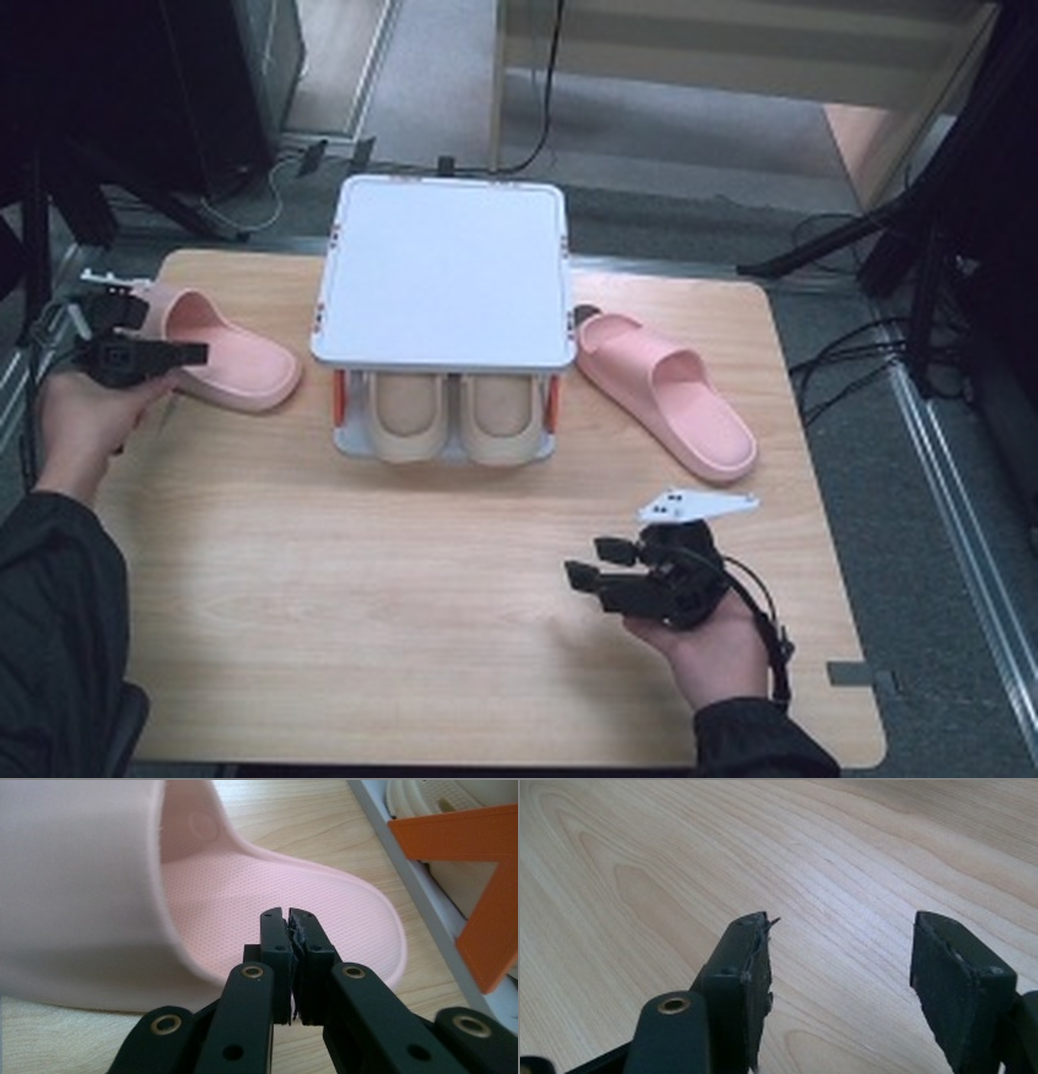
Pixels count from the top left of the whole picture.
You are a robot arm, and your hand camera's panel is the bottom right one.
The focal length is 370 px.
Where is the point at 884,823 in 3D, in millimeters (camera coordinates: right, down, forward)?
(59, -57, 200)

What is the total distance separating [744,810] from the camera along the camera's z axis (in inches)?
9.59

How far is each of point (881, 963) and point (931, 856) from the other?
0.062 meters

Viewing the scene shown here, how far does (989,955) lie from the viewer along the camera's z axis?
0.073 meters

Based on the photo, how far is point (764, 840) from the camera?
0.740 ft

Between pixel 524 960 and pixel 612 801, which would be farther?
pixel 612 801

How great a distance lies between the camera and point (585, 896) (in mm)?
260

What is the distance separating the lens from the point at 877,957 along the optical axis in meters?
0.168

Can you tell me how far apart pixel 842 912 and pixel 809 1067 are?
0.075 metres

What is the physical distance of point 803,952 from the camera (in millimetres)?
183

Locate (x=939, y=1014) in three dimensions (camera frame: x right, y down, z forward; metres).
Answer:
(0.037, 0.020, 0.083)

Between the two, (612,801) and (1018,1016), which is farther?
(612,801)

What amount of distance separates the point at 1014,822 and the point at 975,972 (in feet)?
0.474

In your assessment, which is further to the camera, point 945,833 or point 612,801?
point 612,801

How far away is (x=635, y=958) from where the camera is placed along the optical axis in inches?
8.69

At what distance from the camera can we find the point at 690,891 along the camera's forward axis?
0.749 feet

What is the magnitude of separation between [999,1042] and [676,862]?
0.215 meters
